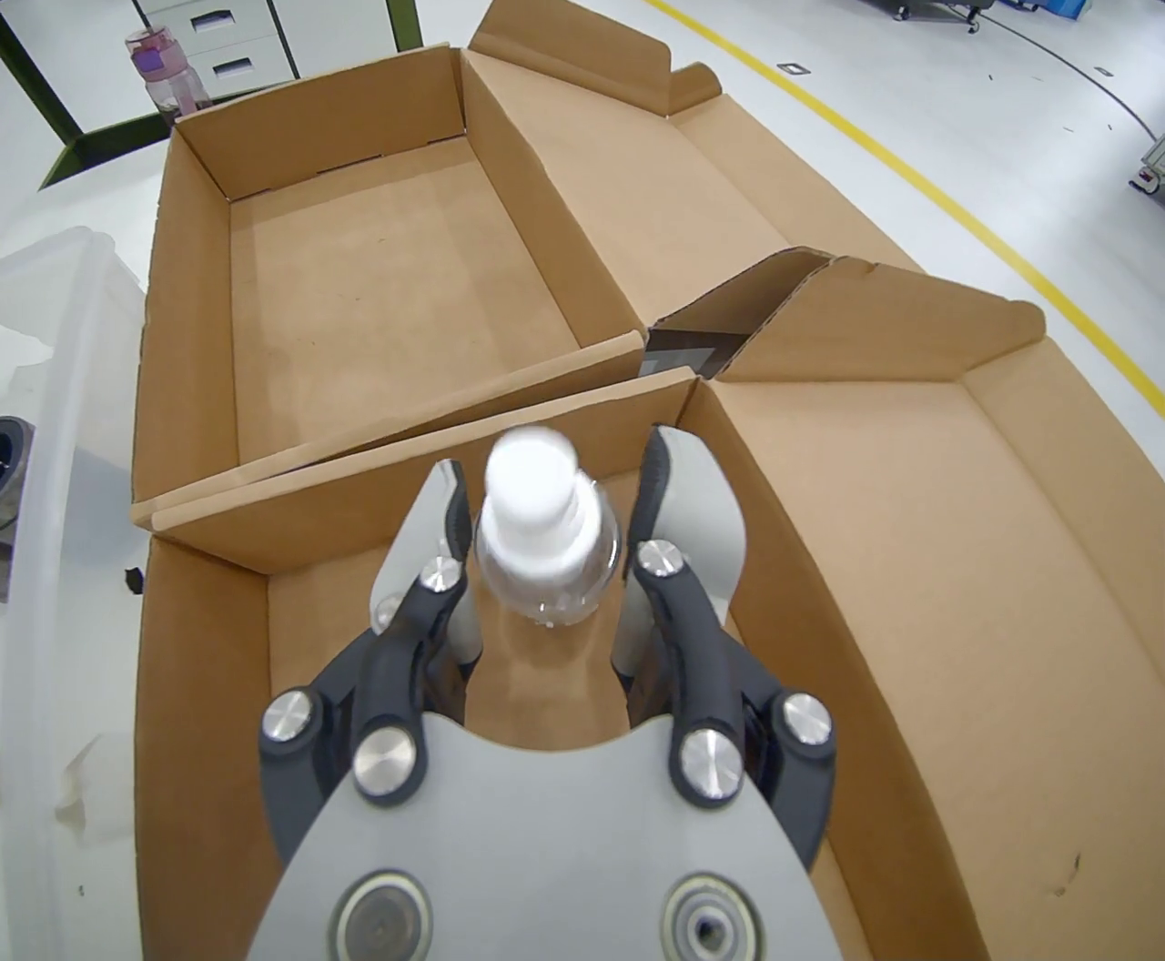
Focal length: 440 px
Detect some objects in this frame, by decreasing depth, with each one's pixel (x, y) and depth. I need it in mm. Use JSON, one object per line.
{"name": "white drawer cabinet", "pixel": [225, 71], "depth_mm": 1301}
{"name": "white drawer cabinet", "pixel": [198, 26], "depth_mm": 1177}
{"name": "pink water bottle", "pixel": [176, 88], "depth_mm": 554}
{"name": "open cardboard box", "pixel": [400, 247], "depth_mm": 307}
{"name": "open cardboard box", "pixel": [955, 545], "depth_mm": 168}

